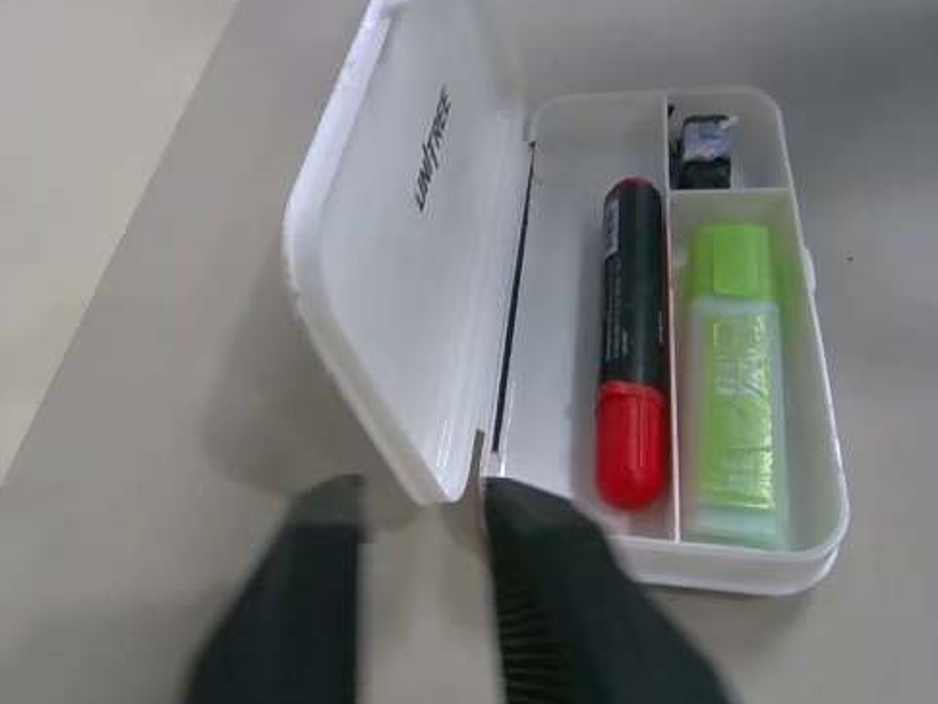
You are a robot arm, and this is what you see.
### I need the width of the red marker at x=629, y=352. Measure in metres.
0.019 metres

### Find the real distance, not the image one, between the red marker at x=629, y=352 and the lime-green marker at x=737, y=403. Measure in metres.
0.032 metres

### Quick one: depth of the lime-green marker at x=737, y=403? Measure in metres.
0.202 metres

